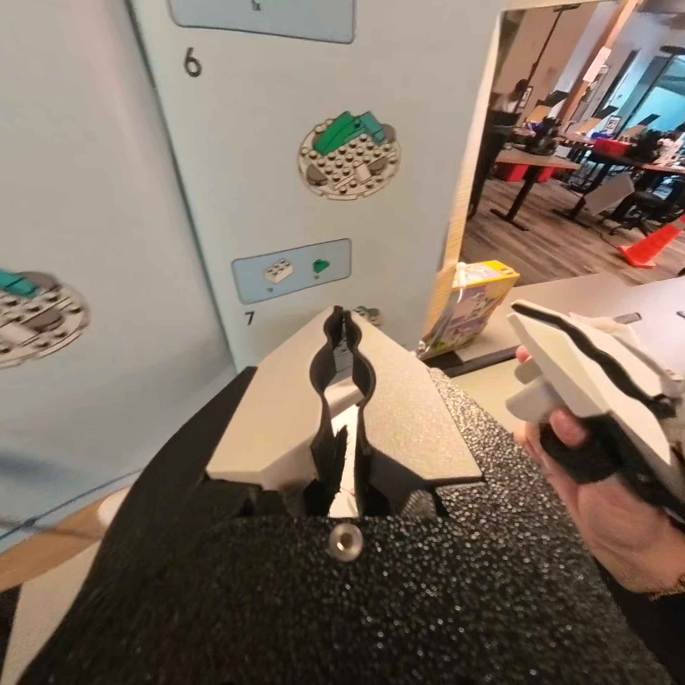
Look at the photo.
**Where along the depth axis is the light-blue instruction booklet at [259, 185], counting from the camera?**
10.5 cm

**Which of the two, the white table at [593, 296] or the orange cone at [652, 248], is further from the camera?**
the orange cone

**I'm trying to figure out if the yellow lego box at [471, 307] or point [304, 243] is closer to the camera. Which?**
point [304, 243]

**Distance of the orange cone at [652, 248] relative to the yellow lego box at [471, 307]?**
401.6 cm

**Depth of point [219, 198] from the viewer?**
10.0 cm

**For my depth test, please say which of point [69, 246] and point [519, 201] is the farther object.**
point [519, 201]

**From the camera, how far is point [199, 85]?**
8.4 cm

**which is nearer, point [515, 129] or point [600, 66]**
point [515, 129]

